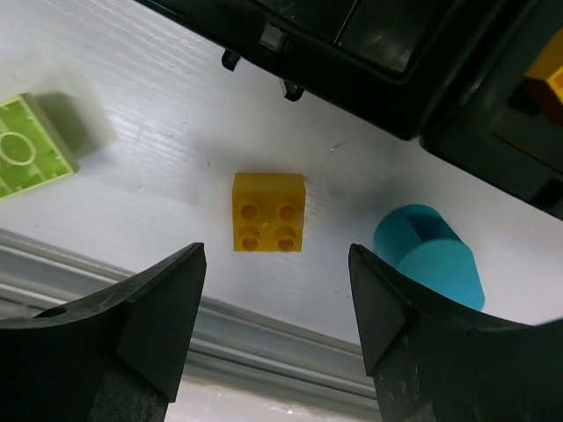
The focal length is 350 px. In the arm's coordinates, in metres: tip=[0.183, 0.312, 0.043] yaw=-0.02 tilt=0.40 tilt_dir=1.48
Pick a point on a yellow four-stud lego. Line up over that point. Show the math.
Yellow four-stud lego: pixel (268, 211)
Where the gripper would land: (275, 240)
Error right in the picture ≈ -0.003 m
Error up in the picture ≈ 0.014 m
Picture right, in the arm's axes = (cos(yaw), sin(yaw)) = (cos(-0.02), sin(-0.02)) = (1.000, -0.020)
Picture up, in the arm's axes = (-sin(yaw), cos(yaw)) = (0.020, 1.000)
Move = error right · picture right + error up · picture up = -0.003 · (1.000, -0.020) + 0.014 · (0.020, 1.000) = (-0.003, 0.014) m
New position = tip + move = (0.183, 0.312) + (-0.003, 0.014) = (0.180, 0.326) m
Length of the move = √((-0.003)² + 0.014²) = 0.014 m
Lined up already (within 0.02 m)? 0.014 < 0.02, so yes
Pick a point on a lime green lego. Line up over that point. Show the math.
Lime green lego: pixel (32, 145)
Where the gripper would land: (275, 240)
Error right in the picture ≈ -0.093 m
Error up in the picture ≈ 0.047 m
Picture right, in the arm's axes = (cos(yaw), sin(yaw)) = (cos(-0.02), sin(-0.02)) = (1.000, -0.020)
Picture up, in the arm's axes = (-sin(yaw), cos(yaw)) = (0.020, 1.000)
Move = error right · picture right + error up · picture up = -0.093 · (1.000, -0.020) + 0.047 · (0.020, 1.000) = (-0.092, 0.049) m
New position = tip + move = (0.183, 0.312) + (-0.092, 0.049) = (0.091, 0.361) m
Length of the move = √((-0.092)² + 0.049²) = 0.104 m
Lined up already (within 0.02 m)? 0.104 ≥ 0.02, so no
